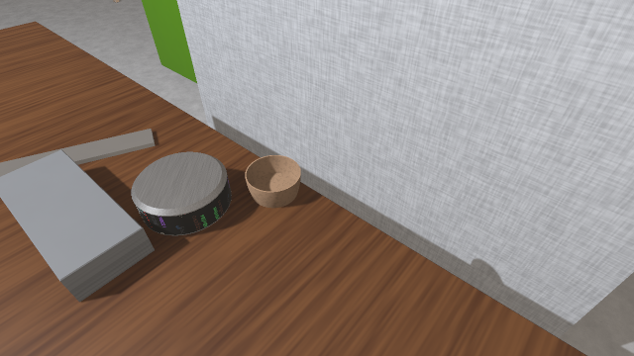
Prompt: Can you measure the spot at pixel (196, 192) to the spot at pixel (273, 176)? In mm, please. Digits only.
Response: 87

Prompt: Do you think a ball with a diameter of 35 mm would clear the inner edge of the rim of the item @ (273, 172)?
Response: yep

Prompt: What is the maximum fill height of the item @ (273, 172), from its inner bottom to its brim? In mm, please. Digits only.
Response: 21

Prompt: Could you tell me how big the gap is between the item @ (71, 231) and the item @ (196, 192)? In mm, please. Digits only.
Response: 9

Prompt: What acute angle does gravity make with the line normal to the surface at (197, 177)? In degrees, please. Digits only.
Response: 0

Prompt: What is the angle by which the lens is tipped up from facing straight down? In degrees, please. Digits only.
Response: 47

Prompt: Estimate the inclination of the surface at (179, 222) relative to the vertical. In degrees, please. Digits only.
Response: 0

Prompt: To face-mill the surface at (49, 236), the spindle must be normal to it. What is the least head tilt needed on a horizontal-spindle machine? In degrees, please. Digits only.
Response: 90

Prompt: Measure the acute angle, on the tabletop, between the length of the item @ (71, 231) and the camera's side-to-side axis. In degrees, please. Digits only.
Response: 40

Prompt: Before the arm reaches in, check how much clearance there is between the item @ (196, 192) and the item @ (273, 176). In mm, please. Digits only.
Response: 16

